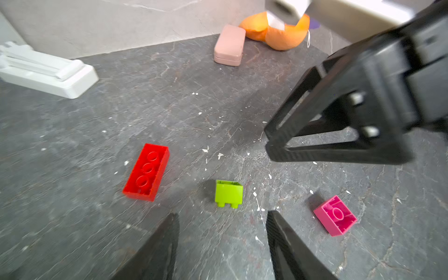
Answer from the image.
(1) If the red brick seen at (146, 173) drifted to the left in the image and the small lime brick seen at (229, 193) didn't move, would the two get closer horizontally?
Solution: no
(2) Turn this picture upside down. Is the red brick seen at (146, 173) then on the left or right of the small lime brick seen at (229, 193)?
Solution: right
